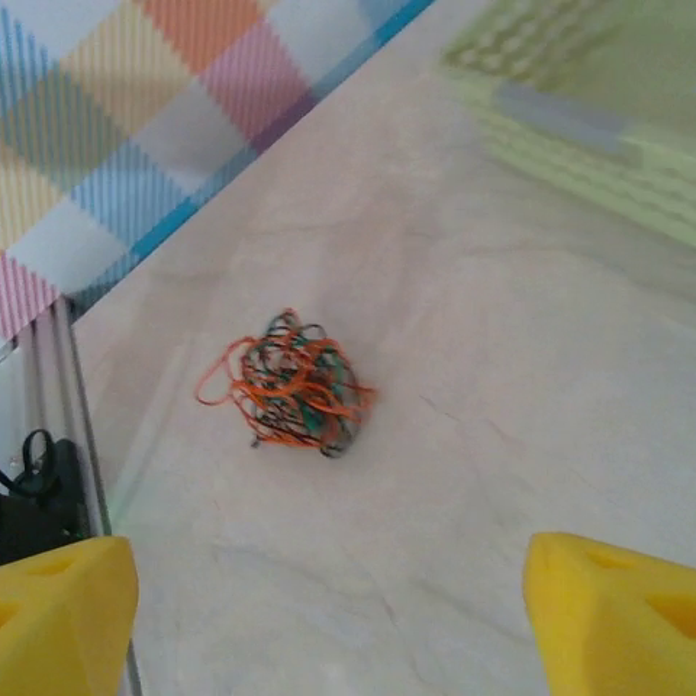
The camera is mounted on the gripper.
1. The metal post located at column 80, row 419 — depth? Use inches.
about 19.2 in
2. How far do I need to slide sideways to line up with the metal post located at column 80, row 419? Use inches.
8.2 in to the left
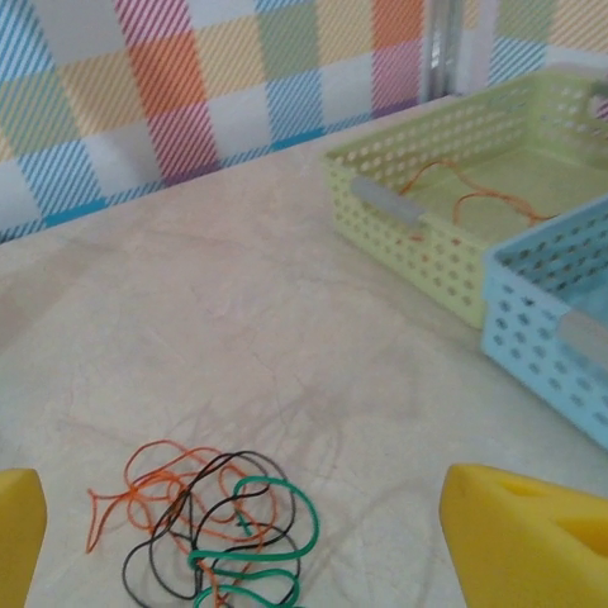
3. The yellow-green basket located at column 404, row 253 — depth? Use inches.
about 16.0 in
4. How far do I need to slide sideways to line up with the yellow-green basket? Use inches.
5.4 in to the right
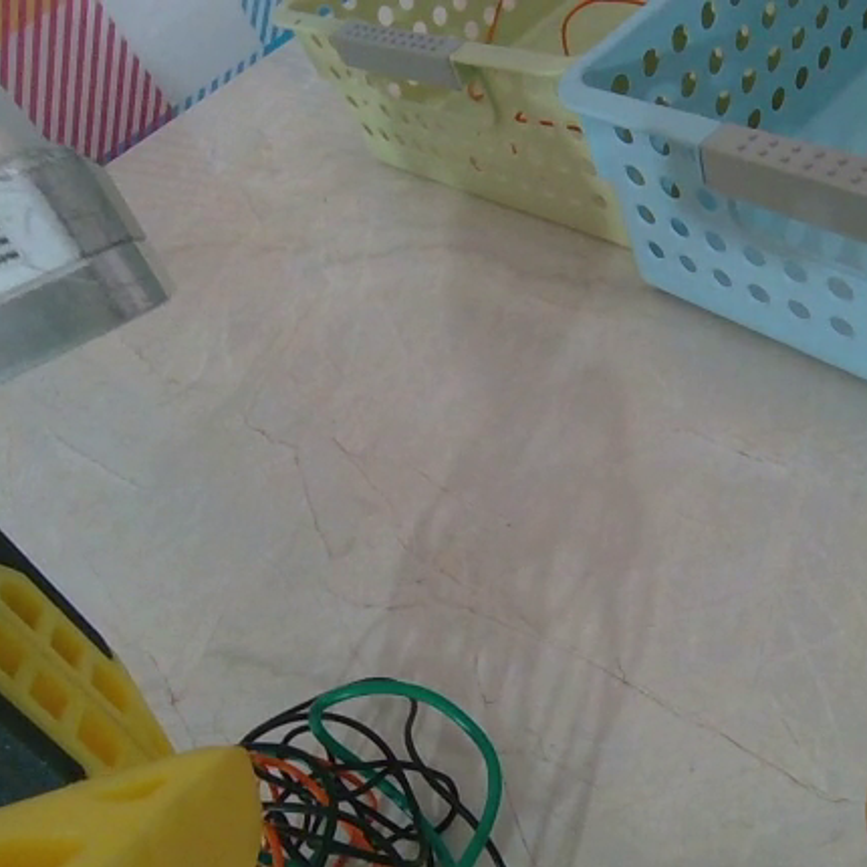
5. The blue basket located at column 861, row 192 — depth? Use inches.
about 6.8 in
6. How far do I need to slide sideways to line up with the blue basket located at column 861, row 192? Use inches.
2.6 in to the right
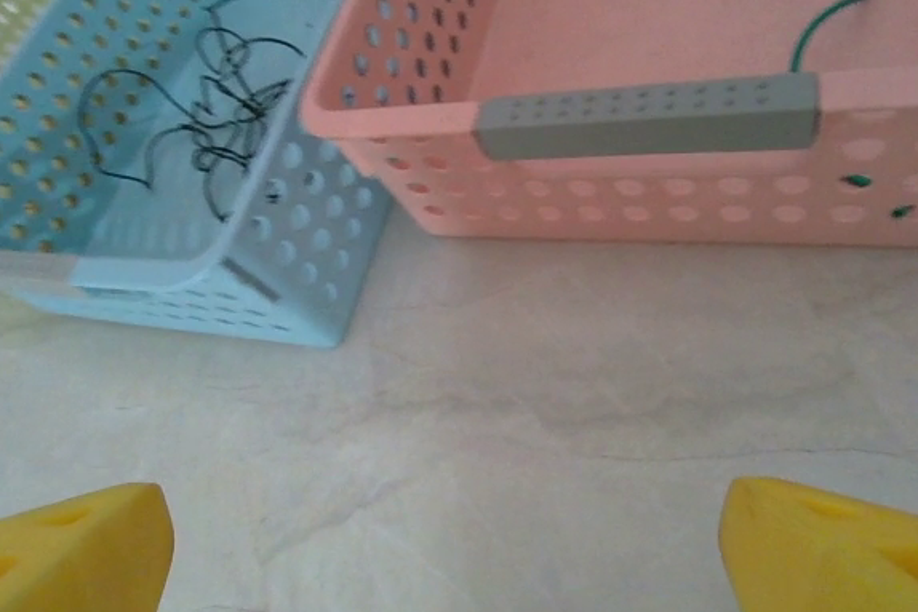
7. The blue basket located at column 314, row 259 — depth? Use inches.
about 9.1 in
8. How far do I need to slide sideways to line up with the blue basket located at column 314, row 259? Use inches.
1.8 in to the left
